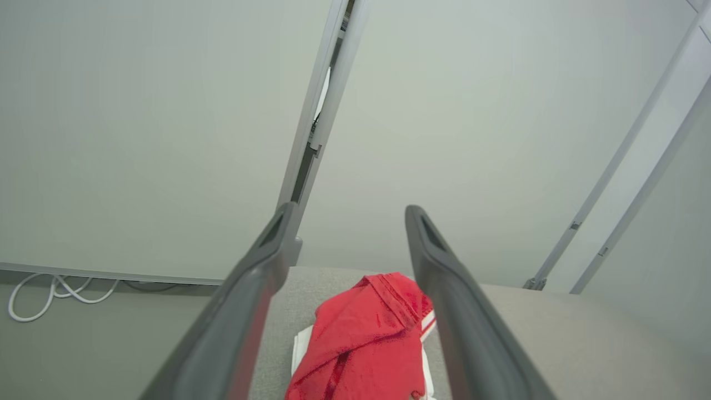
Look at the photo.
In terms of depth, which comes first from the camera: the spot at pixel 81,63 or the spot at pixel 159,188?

The spot at pixel 81,63

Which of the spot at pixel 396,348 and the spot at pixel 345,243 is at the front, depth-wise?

The spot at pixel 396,348

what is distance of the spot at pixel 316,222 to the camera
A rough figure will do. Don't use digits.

Seventy-five centimetres

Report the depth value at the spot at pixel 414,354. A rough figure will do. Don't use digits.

Twenty-six centimetres

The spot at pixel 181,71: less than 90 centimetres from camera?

Yep

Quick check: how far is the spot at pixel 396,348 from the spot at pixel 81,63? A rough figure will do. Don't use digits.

Sixty-eight centimetres

